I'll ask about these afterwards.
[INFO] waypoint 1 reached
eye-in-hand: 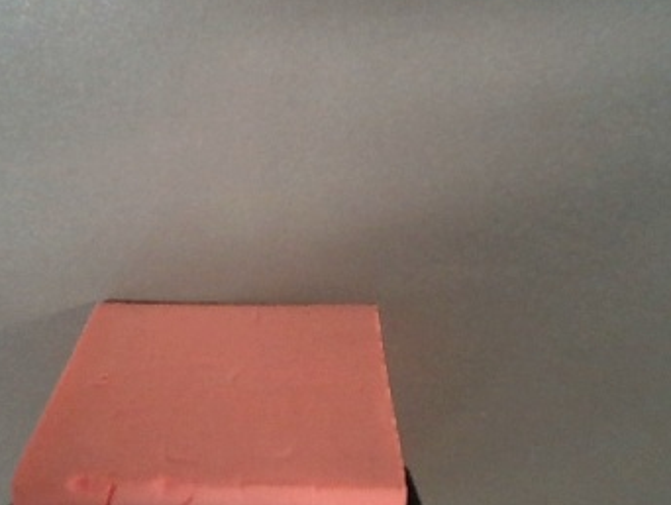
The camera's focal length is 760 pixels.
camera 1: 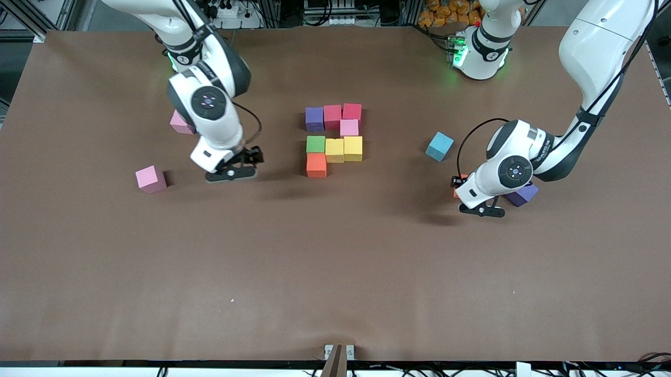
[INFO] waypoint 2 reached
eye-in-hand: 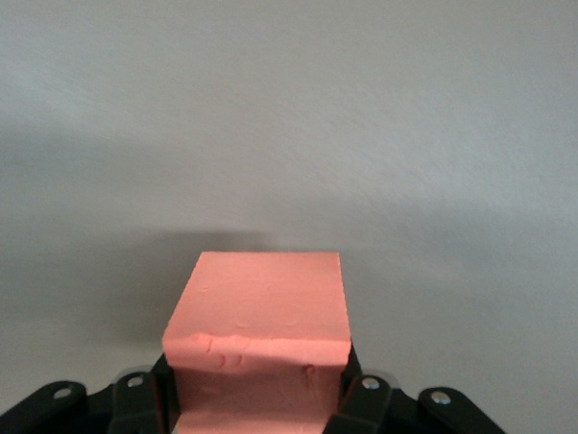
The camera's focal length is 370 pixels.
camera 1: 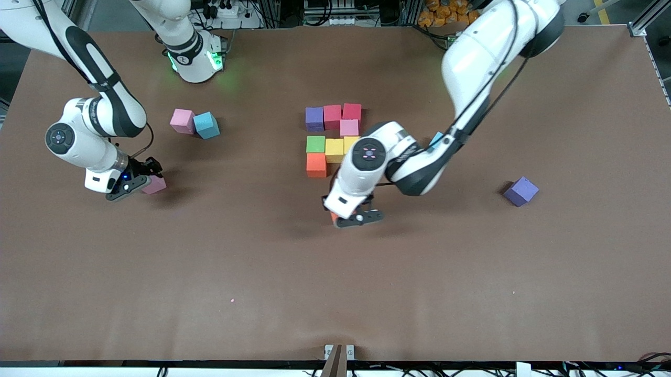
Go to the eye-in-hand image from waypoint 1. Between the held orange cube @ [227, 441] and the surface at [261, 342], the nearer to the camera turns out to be the held orange cube @ [227, 441].
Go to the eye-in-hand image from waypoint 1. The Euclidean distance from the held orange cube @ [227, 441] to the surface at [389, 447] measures 0.03 meters.
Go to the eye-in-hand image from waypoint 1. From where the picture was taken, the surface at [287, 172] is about 0.16 meters away.
